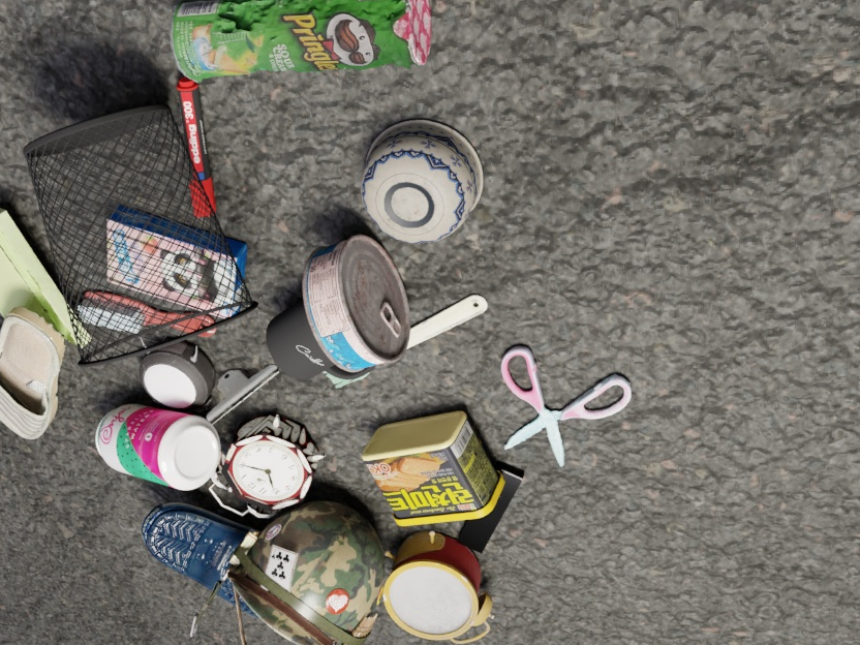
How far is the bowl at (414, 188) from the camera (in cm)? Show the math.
Edges: (420, 118), (420, 243)
True size ~ 11.6 cm
Size in pixels = 243 - 118 = 125 px
Focal length ~ 950 px
Distance from the camera = focal length * true size / size in pixels = 950 * 11.6 / 125 = 88.2 cm
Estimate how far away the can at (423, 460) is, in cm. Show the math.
Edges: (409, 419), (463, 520)
True size ~ 13.1 cm
Size in pixels = sqrt((463 - 409)**2 + (520 - 419)**2) = 115 px
Distance from the camera = focal length * true size / size in pixels = 950 * 13.1 / 115 = 108.2 cm
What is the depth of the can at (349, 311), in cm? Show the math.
Edges: (355, 235), (355, 371)
True size ~ 13.5 cm
Size in pixels = 371 - 235 = 136 px
Distance from the camera = focal length * true size / size in pixels = 950 * 13.5 / 136 = 94.3 cm
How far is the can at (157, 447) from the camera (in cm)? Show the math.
Edges: (97, 427), (219, 463)
True size ~ 15.6 cm
Size in pixels = sqrt((219 - 97)**2 + (463 - 427)**2) = 127 px
Distance from the camera = focal length * true size / size in pixels = 950 * 15.6 / 127 = 116.7 cm
